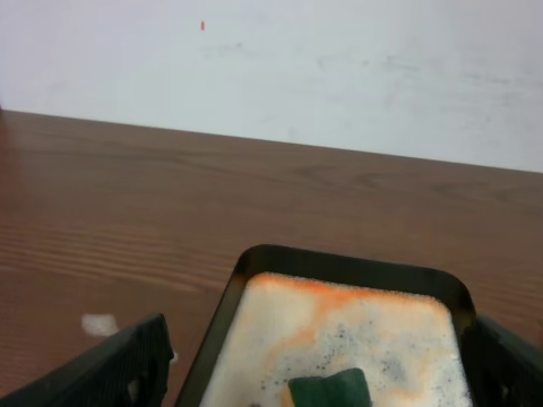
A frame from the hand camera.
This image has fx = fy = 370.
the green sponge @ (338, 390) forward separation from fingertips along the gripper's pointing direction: 7.5 centimeters
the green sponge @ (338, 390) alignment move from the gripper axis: right 1.3 centimeters, down 12.2 centimeters
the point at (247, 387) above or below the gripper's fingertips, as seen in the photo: below
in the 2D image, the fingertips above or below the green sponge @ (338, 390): above
